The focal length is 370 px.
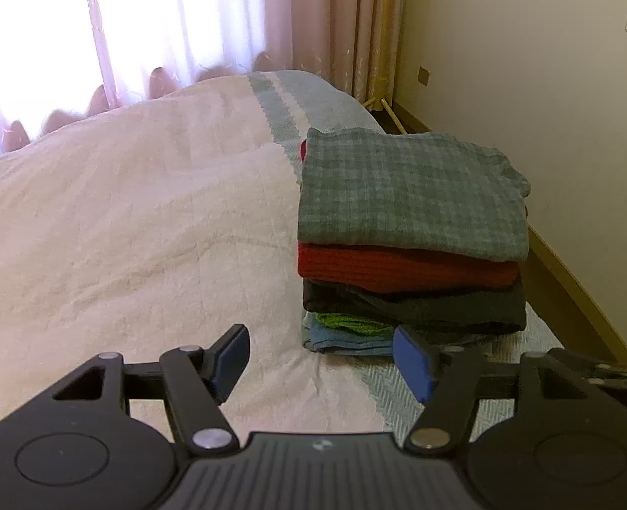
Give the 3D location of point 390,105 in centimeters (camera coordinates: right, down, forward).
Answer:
(44.9, -87.3, 203.6)

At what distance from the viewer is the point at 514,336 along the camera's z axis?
1.724ft

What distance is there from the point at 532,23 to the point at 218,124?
1.184 metres

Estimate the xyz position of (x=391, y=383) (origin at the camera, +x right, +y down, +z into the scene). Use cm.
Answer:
(10.7, 18.0, 49.2)

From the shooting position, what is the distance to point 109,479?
4.7cm

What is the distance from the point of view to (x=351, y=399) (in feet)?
1.577

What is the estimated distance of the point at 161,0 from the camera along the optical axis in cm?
116.3

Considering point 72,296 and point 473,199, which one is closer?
point 473,199

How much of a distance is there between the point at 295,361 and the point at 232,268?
0.637ft

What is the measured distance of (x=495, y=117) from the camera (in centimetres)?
139.7

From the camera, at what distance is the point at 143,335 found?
1.775 ft

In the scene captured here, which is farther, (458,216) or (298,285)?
(298,285)

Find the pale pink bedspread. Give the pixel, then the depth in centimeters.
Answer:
[103,232], 68.1 centimeters

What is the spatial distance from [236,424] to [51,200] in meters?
0.713

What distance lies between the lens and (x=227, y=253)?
63.5cm

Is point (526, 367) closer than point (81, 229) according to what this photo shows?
Yes

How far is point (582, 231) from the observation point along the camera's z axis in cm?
113.2

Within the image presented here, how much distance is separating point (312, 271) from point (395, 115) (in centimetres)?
180.2
